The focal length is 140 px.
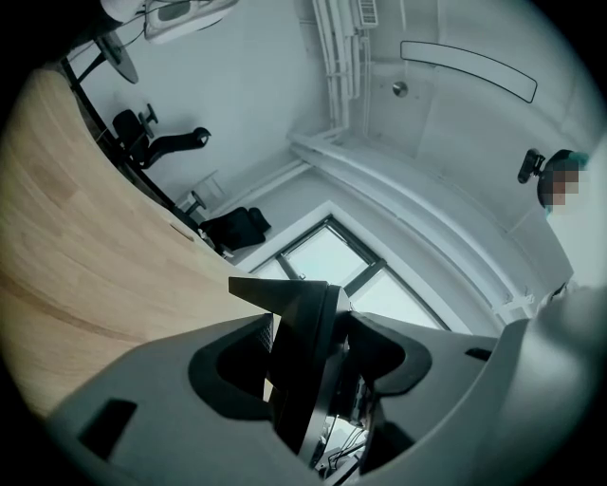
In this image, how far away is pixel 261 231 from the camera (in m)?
1.55

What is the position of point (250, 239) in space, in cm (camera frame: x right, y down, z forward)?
(-58.5, -3.1, 142.7)

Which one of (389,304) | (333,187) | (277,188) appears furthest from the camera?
(277,188)

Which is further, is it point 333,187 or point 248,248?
point 333,187

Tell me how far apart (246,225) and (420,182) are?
2080mm

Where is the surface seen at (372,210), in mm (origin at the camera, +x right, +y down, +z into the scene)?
(719, -360, 1497)

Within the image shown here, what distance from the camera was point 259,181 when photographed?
1.76 meters

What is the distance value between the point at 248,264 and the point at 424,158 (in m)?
2.68

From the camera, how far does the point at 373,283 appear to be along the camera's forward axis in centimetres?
141.1

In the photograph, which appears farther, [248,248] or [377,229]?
[248,248]

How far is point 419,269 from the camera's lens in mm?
1094

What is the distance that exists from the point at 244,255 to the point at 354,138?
2.48 m

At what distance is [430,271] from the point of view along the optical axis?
1061 mm

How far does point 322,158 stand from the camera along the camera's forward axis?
162.9 cm

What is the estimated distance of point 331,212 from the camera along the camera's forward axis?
1.83 meters

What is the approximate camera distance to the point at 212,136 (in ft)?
4.12

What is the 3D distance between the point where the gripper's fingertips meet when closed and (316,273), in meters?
1.53

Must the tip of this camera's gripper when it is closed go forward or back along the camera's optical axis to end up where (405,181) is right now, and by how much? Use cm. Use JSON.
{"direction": "forward", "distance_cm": 86.5}

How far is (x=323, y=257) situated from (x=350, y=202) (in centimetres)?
71.7

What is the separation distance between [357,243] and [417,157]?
5.089 ft

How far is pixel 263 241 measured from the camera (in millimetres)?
1509

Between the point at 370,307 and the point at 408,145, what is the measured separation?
7.162 ft

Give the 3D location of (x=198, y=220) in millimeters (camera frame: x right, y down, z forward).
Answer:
(-1341, -271, 1518)

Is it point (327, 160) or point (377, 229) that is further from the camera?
point (327, 160)

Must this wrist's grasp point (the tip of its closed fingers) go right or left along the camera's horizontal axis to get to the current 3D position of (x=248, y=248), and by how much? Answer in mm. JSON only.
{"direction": "left", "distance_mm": 657}

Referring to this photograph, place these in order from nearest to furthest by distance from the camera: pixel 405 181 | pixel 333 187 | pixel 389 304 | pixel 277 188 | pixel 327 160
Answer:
pixel 405 181
pixel 389 304
pixel 327 160
pixel 333 187
pixel 277 188

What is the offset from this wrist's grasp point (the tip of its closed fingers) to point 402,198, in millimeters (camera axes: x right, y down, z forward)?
(833, -441, 999)
